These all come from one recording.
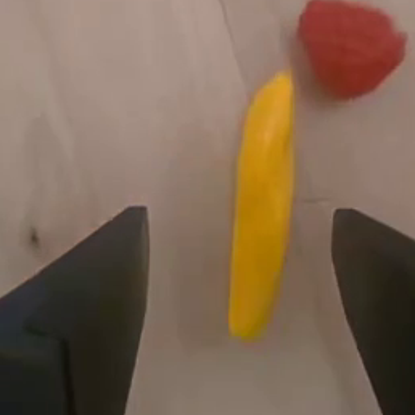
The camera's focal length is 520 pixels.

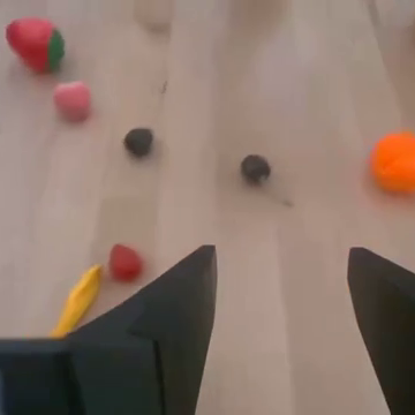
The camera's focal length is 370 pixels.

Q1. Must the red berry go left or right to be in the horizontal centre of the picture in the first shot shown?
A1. Left

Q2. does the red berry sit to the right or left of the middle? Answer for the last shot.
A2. Left

